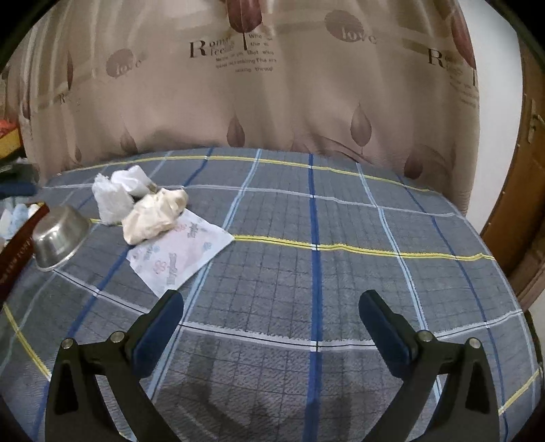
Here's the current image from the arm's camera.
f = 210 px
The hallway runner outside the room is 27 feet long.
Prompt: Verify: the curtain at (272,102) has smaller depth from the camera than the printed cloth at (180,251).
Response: No

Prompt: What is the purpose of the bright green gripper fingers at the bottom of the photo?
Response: The gripper fingers are black, not green

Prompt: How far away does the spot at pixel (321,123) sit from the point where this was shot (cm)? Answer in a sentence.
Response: Looking through the camera, the spot at pixel (321,123) is about 37.7cm away.

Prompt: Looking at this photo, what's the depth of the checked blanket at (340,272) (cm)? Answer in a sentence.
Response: The checked blanket at (340,272) is at a depth of 19.1cm.

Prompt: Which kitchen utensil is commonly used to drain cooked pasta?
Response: A colander

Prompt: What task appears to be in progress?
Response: Sorting or tidying crumpled items

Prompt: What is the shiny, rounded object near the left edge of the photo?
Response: A metal bowl

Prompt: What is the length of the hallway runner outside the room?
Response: The hallway runner is 27 feet long.

